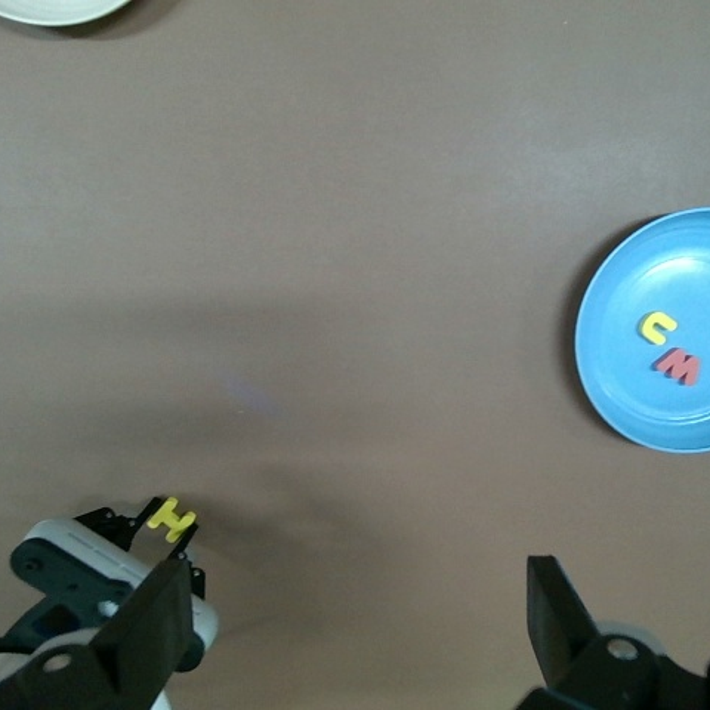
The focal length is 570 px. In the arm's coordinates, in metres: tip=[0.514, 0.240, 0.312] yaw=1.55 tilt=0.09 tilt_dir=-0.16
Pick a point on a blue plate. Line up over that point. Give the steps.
Blue plate: at (695, 383)
Spot straight below the gripper: (385, 352)
Gap right in the picture ≈ 0.259 m
Gap up in the picture ≈ -0.029 m
Picture right, in the arm's axes = (cos(yaw), sin(yaw)) = (cos(1.55), sin(1.55)) = (0.021, 1.000)
Picture up, in the arm's axes = (-sin(yaw), cos(yaw)) = (-1.000, 0.021)
Move = gap right × picture right + gap up × picture up = 0.259 × (0.021, 1.000) + (-0.029) × (-1.000, 0.021) = (0.034, 0.258) m
Target = tip + move = (0.514, 0.240) + (0.034, 0.258) = (0.548, 0.498) m
Length of the move = √(0.034² + 0.258²) = 0.260 m
Lined up to begin with (within 0.02 m)? 0.260 ≥ 0.02, so no
